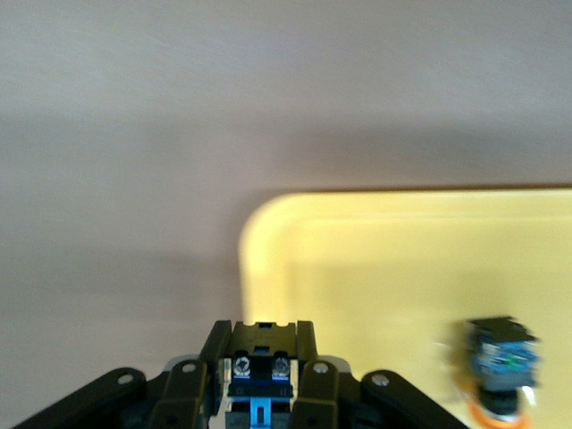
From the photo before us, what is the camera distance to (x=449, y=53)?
19.8 centimetres

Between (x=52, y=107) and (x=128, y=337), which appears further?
(x=128, y=337)

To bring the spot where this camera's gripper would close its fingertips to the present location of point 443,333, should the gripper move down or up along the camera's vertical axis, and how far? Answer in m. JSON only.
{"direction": "down", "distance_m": 0.029}

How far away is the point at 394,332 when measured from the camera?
257mm

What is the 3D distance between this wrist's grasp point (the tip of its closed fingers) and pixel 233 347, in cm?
3.5

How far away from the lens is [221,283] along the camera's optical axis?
0.808ft

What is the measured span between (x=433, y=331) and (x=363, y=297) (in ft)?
0.204

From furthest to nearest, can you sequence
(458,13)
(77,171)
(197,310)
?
(197,310) → (77,171) → (458,13)

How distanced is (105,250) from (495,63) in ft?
0.903

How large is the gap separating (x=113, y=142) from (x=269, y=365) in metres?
0.171

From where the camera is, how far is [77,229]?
0.235 m

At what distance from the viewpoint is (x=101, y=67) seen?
20.3 cm

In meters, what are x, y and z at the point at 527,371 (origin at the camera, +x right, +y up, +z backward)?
(0.162, -0.105, -0.232)

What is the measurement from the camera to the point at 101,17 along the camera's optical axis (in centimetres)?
19.5

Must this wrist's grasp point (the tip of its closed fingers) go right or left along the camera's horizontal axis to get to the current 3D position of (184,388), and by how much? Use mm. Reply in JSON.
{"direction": "left", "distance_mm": 21}

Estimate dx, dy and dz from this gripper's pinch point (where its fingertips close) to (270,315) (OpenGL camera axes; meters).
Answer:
(-0.001, -0.004, -0.058)

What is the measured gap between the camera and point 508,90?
204 mm

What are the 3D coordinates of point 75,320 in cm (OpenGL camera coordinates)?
(-16.0, -7.9, -25.7)

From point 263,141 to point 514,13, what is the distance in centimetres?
15.9

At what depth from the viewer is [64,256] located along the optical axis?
0.792 ft

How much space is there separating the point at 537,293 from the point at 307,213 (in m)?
0.184

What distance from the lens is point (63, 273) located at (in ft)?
0.806

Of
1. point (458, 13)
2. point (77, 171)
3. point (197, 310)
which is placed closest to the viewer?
point (458, 13)

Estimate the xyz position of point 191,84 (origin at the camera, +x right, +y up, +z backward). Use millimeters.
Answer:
(-58, 79, -206)

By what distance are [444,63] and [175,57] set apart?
0.157 meters

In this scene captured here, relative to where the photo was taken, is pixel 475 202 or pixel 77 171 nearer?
pixel 475 202

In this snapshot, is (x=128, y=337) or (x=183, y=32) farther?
(x=128, y=337)
